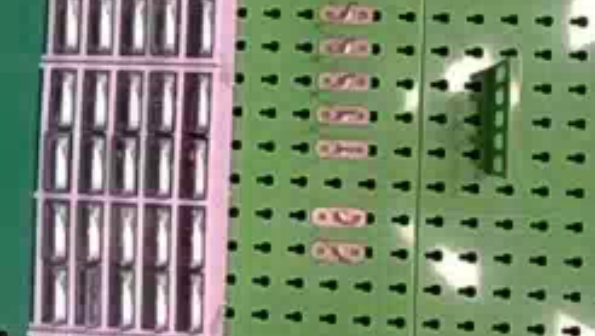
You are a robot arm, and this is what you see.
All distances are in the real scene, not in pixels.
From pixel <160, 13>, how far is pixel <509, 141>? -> 0.48 m
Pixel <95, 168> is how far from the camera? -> 0.62 m
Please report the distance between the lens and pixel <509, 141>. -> 0.70 m
